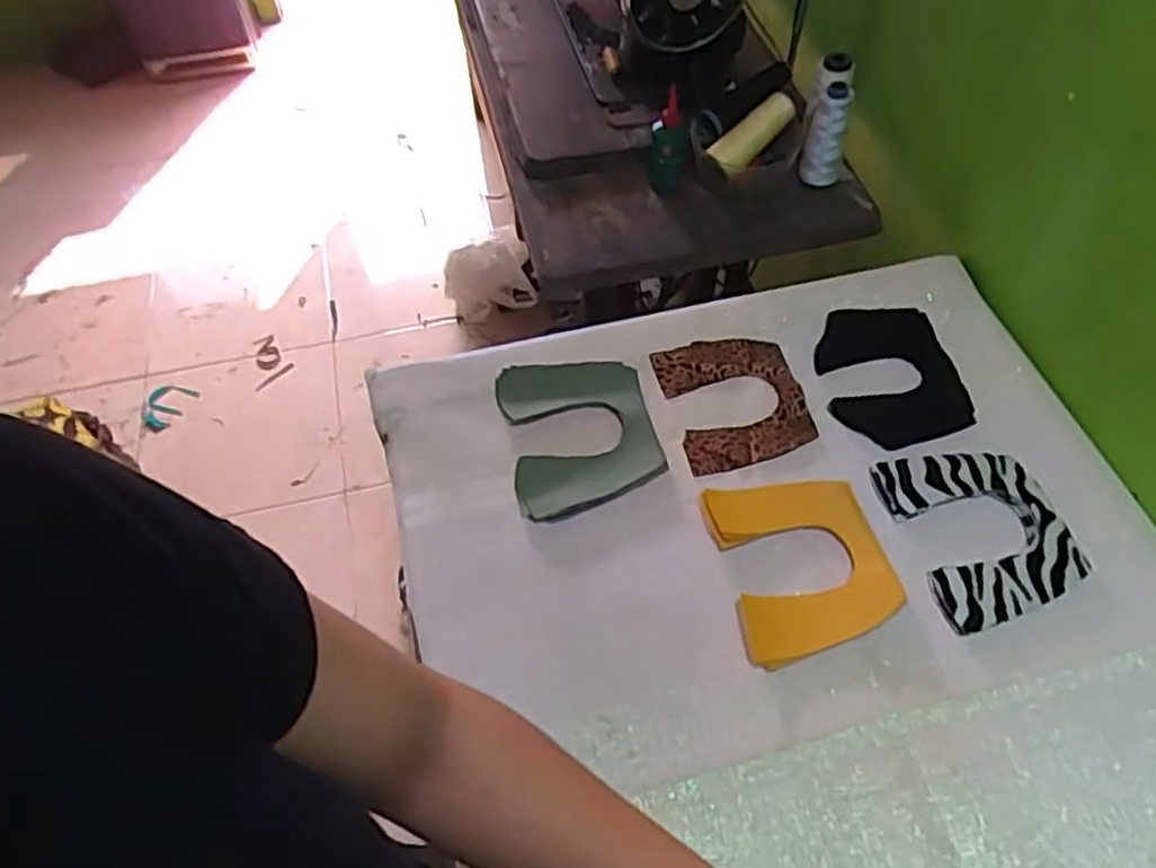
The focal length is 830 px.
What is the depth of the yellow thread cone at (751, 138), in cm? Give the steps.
Endpoints: (788, 96), (718, 167)
Real span ≈ 10.9 cm
Apparent span = √((788 − 718)² + (167 − 96)²) = 100 px
Depth = focal length × real span / apparent span = 830 × 10.9 / 100 = 90.5 cm
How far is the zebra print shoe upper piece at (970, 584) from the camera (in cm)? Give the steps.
Endpoints: (922, 454), (1014, 619)
Real span ≈ 15.3 cm
Apparent span = √((1014 − 922)² + (619 − 454)²) = 189 px
Depth = focal length × real span / apparent span = 830 × 15.3 / 189 = 67.2 cm
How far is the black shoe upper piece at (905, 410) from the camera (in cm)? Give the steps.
Endpoints: (816, 373), (959, 374)
Real span ≈ 13.3 cm
Apparent span = √((959 − 816)² + (374 − 373)²) = 143 px
Depth = focal length × real span / apparent span = 830 × 13.3 / 143 = 77.2 cm
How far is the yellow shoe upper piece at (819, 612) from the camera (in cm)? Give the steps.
Endpoints: (770, 484), (823, 651)
Real span ≈ 13.9 cm
Apparent span = √((823 − 770)² + (651 − 484)²) = 175 px
Depth = focal length × real span / apparent span = 830 × 13.9 / 175 = 65.9 cm
